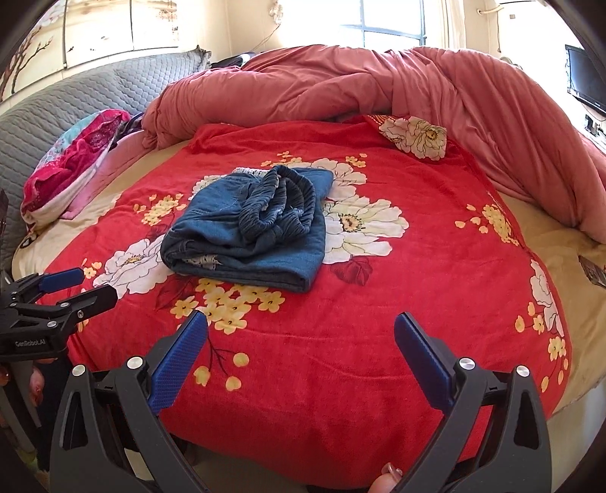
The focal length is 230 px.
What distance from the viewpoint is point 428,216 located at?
0.968 feet

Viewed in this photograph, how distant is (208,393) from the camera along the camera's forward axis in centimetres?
14.6

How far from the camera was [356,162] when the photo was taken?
437mm

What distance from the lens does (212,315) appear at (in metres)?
0.198

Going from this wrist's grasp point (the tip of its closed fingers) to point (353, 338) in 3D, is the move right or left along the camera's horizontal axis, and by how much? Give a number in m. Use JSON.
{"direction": "right", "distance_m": 0.041}

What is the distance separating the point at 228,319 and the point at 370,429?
150mm

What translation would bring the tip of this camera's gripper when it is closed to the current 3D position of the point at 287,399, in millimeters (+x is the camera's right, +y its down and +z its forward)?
(-11, 71, 14)

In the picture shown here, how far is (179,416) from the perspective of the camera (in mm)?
132

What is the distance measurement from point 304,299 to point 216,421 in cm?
13.2

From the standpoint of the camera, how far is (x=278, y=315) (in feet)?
0.645

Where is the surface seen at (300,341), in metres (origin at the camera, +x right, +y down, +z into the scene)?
(0.000, 0.073, 0.176)

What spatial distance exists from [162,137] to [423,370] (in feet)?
3.340

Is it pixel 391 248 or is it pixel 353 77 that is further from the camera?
pixel 353 77

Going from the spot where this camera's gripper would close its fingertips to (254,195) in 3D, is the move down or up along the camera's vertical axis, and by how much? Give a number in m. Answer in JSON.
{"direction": "up", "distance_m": 0.099}

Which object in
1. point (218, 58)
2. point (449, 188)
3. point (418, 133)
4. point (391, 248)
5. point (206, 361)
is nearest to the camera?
point (206, 361)

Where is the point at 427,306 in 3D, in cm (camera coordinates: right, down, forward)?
(11.7, 5.2, 18.7)

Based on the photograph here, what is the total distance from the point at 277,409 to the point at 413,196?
345 mm

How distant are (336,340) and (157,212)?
383 millimetres

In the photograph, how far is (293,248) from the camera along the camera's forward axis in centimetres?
24.5

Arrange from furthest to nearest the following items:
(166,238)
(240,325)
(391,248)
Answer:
(391,248), (166,238), (240,325)

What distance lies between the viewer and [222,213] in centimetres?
24.1

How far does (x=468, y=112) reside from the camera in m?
0.382

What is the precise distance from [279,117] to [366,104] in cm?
23.7

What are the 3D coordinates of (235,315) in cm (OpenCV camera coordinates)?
(-5.8, 5.9, 19.8)

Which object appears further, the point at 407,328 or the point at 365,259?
the point at 365,259

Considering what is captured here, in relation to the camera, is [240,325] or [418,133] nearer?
[240,325]

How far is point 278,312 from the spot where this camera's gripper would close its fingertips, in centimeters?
7.5
